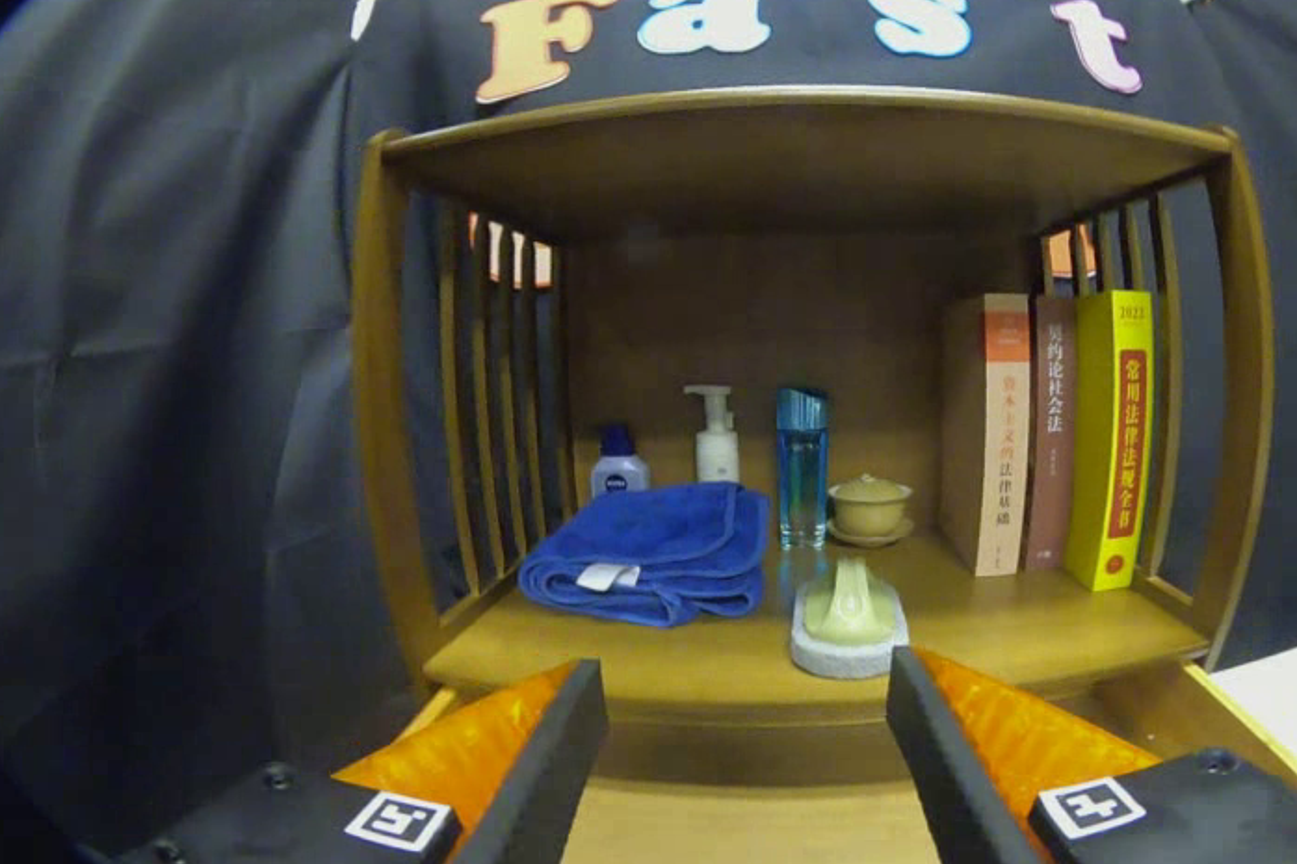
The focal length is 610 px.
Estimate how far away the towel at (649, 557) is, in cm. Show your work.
Actual span ≈ 19.2 cm
Edges: (521, 568), (762, 548)
Span in pixels = √((762 - 521)² + (568 - 548)²) = 242 px
Depth = focal length · actual span / span in pixels = 610 · 19.2 / 242 = 48.4 cm
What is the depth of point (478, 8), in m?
0.848
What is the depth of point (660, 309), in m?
0.656
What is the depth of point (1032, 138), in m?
0.311
